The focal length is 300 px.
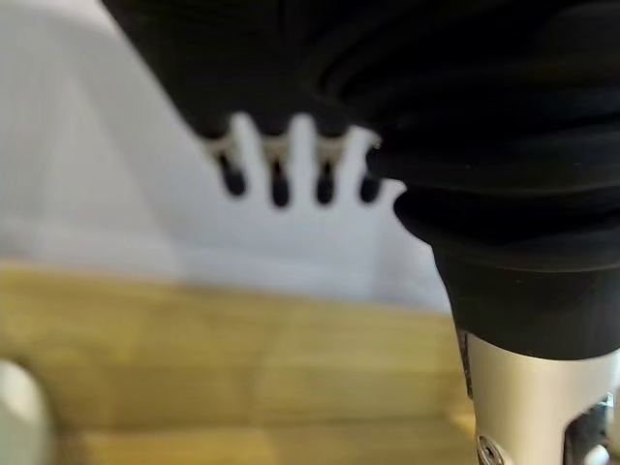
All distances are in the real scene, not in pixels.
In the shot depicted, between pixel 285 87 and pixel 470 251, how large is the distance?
62 millimetres

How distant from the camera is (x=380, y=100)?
64mm

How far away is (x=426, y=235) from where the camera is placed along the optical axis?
0.250 feet

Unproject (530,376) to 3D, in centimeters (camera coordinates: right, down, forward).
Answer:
(6.0, 3.5, 8.5)

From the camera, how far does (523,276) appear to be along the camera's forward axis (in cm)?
7.1

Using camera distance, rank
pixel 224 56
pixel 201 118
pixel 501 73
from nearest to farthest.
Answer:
pixel 501 73 < pixel 224 56 < pixel 201 118

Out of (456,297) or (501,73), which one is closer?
(501,73)

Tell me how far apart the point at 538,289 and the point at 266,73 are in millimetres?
84

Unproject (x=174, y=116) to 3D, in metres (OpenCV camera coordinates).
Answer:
(-0.100, -0.094, 0.214)

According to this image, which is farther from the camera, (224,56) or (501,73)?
(224,56)

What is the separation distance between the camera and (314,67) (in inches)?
2.62

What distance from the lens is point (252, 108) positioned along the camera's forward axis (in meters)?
0.09

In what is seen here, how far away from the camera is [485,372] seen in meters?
0.10

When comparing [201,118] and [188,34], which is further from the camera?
[201,118]

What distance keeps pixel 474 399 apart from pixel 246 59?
12.6cm

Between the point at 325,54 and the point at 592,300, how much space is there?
0.267ft

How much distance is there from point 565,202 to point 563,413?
7.0 centimetres

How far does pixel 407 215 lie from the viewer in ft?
0.26

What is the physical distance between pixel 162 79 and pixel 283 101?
1.29 inches

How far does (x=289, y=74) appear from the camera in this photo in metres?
0.07

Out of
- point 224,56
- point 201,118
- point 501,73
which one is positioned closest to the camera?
point 501,73

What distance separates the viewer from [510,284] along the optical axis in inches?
2.93

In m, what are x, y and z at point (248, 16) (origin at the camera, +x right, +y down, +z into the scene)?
(-0.013, -0.046, 0.060)
